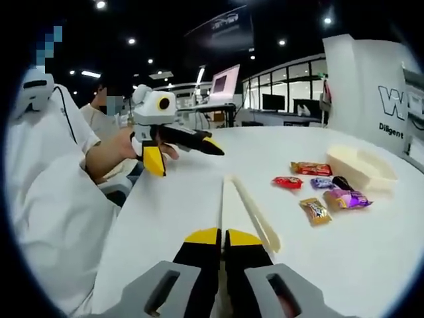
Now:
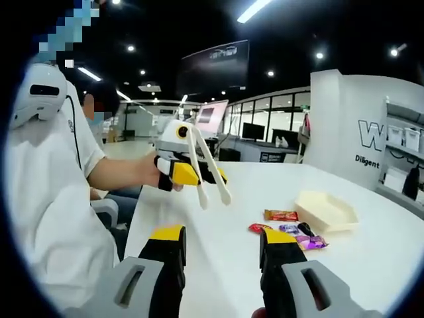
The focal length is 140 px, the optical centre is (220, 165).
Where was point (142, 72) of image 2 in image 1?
[150, 61]
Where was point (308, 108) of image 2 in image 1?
[326, 76]
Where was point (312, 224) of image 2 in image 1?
[349, 178]
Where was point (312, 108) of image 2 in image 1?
[330, 75]
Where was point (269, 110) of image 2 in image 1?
[288, 81]
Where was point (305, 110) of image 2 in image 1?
[323, 78]
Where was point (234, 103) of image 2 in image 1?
[250, 78]
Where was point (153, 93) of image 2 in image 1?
[166, 79]
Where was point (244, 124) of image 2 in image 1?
[263, 95]
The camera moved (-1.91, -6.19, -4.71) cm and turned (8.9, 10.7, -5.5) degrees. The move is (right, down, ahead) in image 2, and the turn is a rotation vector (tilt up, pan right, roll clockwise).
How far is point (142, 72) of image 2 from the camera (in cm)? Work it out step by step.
Same point in image 1: (150, 61)
Lens distortion: too large to triangulate
Estimated depth ~ 302.4 cm
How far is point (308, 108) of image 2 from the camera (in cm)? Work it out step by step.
Same point in image 1: (326, 76)
Lens distortion: too large to triangulate
Estimated depth ~ 293.3 cm
